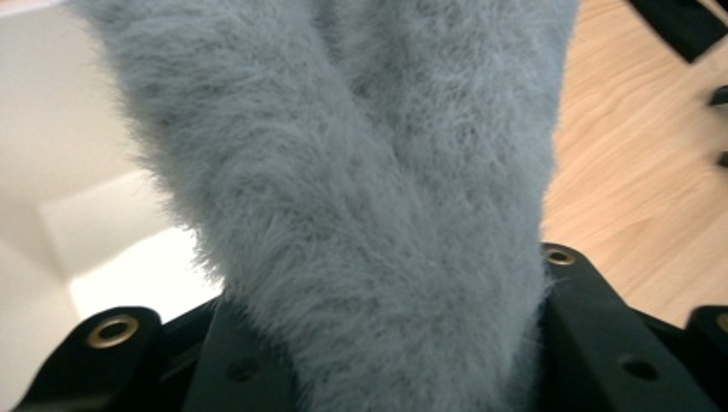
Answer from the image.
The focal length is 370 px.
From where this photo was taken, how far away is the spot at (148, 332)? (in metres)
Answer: 0.062 m.
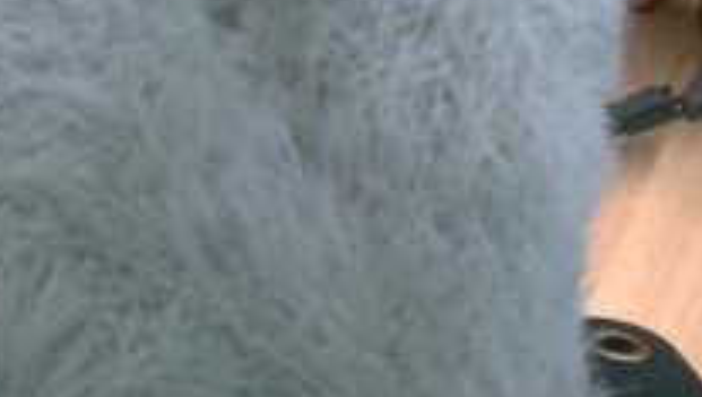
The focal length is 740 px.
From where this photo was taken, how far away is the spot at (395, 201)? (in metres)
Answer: 0.064 m.
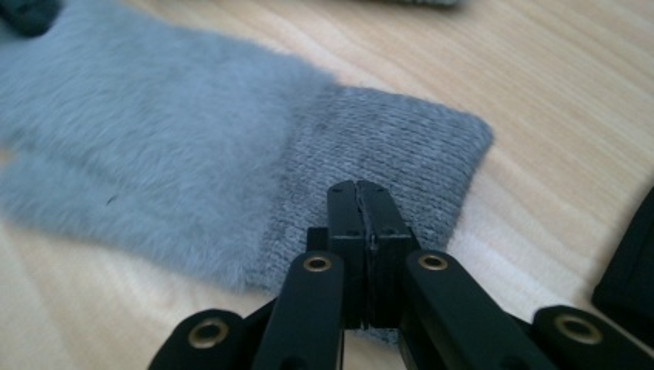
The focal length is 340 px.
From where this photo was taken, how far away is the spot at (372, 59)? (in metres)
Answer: 0.167 m.
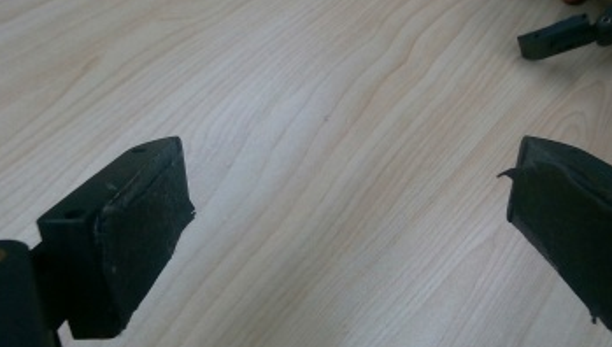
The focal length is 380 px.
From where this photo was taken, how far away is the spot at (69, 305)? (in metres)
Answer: 0.067 m.
